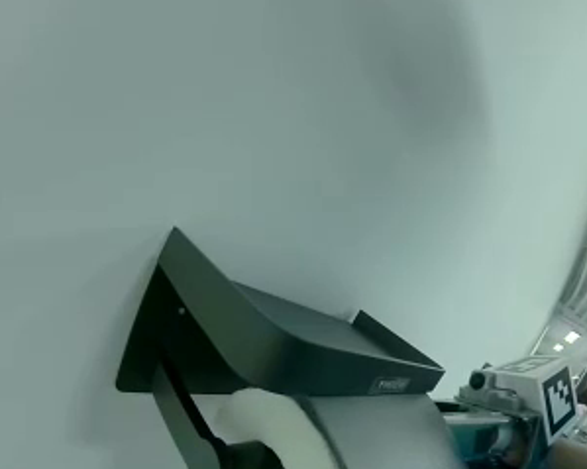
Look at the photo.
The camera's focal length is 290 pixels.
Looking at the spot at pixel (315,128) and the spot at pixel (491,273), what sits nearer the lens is the spot at pixel (315,128).
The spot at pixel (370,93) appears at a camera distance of 20.1cm.
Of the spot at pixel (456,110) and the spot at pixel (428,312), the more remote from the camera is the spot at pixel (428,312).
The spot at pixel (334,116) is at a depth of 19.3cm.
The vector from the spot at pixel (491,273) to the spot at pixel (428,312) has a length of 23.5cm.
